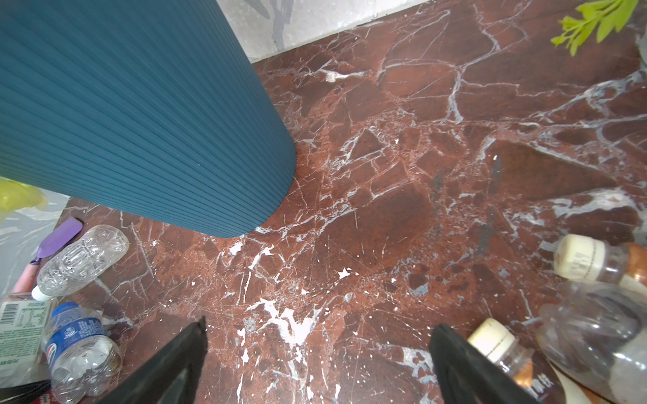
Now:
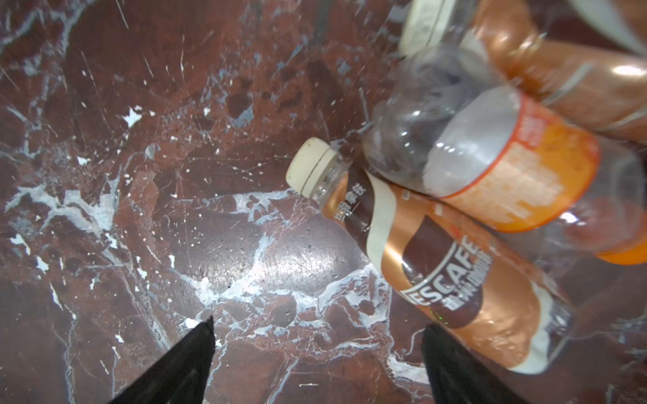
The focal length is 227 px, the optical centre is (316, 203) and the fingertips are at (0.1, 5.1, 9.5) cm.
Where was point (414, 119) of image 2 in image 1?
[594, 331]
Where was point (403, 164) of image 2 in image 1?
[587, 366]
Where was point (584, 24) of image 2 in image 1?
out of view
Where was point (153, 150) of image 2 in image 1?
[350, 296]
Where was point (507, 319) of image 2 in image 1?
out of view
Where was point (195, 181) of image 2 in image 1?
[374, 326]
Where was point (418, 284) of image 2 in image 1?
out of view
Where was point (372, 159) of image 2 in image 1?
[550, 352]
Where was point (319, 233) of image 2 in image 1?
out of view
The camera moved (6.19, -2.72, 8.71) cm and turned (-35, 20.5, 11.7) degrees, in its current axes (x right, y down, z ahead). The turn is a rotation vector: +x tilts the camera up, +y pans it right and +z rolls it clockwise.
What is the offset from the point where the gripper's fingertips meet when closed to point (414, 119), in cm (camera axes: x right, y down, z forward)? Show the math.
Same point in image 1: (594, 331)
Lens distortion: small
Without the rotation = (594, 331) rotated by (35, -20.5, -11.7) degrees = (442, 135)
Disparity in x = 442 - 414 = 28 px
Pixels from centre = 442 - 316 = 126 px
Depth = (focal length × move right - pixels from centre × move ahead) / disparity = (227 × 6.19 - 126 × 8.71) / 28 = (1405.13 - 1097.46) / 28 = 307.67 / 28 = 11.0 cm
Right of the camera ≈ 4.8 cm
Down from the camera ≈ -3.8 cm
Offset = (right, down, depth) - fingertips = (4.8, -3.8, 11.0) - (0.1, 5.1, 9.5) = (4.7, -8.9, 1.5) cm
Between the fingers? no
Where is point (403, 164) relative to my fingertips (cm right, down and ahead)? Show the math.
Same point in image 1: (587, 366)
Lens distortion: small, but non-square pixels can throw off triangulation
Depth ≈ 11.3 cm
Right of the camera = (x - centre x) × depth / focal length = (403 - 316) × 11.3 / 227 = 4.3 cm
Down from the camera = (y - centre y) × depth / focal length = (164 - 203) × 11.3 / 227 = -1.9 cm
Offset = (right, down, depth) - fingertips = (4.3, -1.9, 11.3) - (0.1, 5.1, 9.5) = (4.2, -7.0, 1.8) cm
Between the fingers? no
